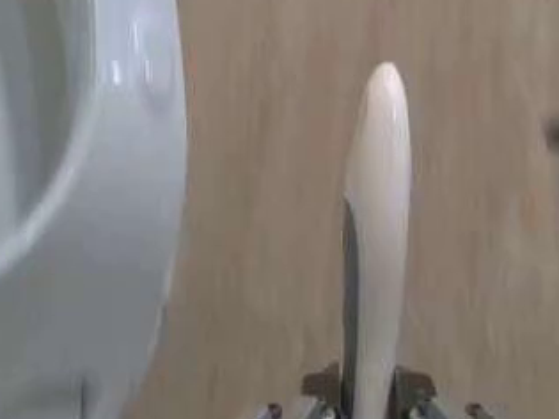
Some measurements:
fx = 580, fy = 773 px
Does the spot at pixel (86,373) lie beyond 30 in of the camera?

no

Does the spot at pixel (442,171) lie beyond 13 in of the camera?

yes

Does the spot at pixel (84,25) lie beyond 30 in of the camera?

no

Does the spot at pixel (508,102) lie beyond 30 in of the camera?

no

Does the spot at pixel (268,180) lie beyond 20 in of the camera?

yes

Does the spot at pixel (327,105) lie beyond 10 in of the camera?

yes

